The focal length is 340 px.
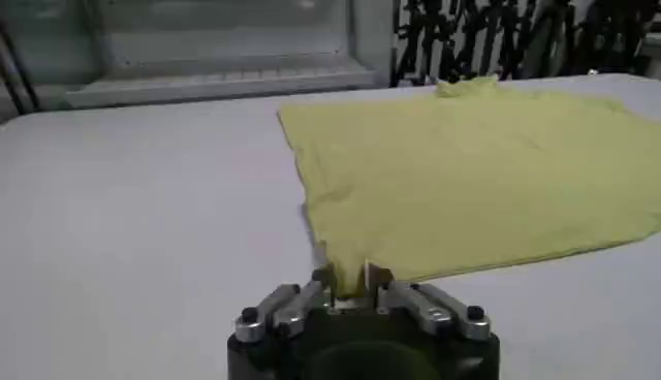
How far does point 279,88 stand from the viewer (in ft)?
3.413

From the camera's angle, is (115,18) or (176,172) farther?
(115,18)

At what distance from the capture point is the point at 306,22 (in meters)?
1.304

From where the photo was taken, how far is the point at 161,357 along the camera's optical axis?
7.17 inches

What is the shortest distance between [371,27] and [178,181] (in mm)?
959

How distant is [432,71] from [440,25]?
0.484 feet

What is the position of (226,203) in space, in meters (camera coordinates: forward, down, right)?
(0.315, 0.009, -0.097)

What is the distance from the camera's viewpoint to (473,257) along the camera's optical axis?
0.795ft

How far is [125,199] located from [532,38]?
161.1 cm

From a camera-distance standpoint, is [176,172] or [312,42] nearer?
[176,172]

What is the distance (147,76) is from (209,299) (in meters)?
1.114

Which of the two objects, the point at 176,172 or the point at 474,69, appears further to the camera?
the point at 474,69

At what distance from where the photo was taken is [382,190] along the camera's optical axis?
327mm

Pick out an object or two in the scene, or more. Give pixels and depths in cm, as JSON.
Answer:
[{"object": "shirt", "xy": [465, 170], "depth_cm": 35.7}]

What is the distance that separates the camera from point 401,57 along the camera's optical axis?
1354 millimetres

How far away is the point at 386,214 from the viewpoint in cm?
29.2

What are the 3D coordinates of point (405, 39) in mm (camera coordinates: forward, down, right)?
(1290, -587, 281)

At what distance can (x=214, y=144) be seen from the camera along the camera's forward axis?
440mm
